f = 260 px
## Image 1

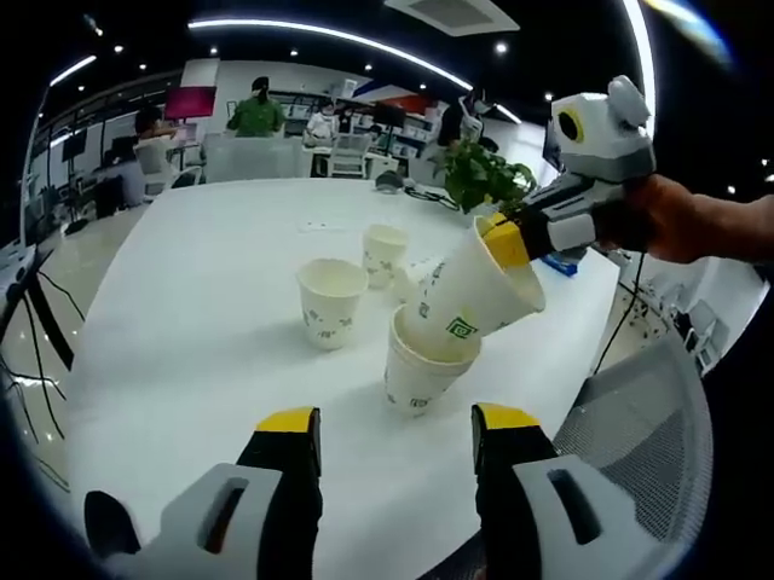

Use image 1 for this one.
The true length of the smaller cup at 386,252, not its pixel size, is 10.3 cm.
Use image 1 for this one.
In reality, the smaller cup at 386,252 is 6.3 cm wide.
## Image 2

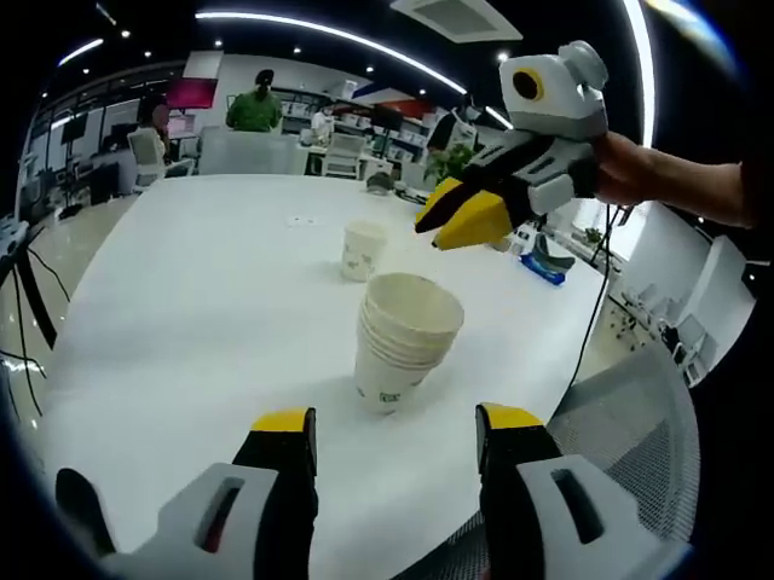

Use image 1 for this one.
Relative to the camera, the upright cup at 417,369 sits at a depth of 17.9 cm.
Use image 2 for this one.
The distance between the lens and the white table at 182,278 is 28.2 cm.
